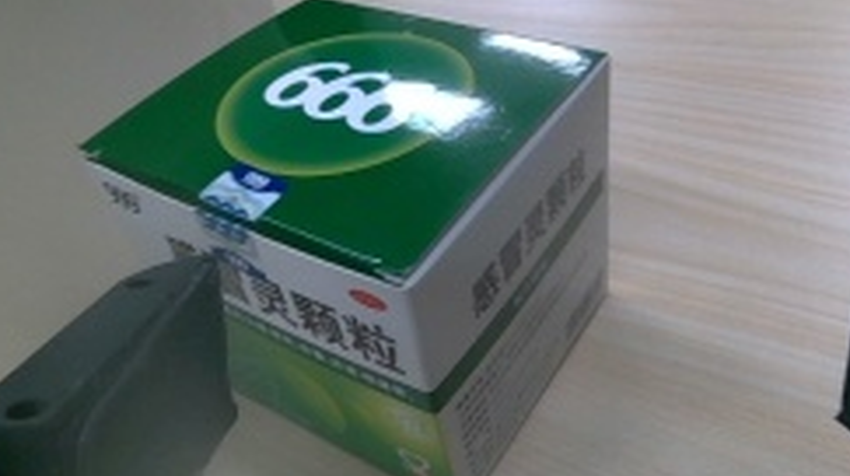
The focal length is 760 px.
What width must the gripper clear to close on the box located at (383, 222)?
0.118m.

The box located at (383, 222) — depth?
0.132m.

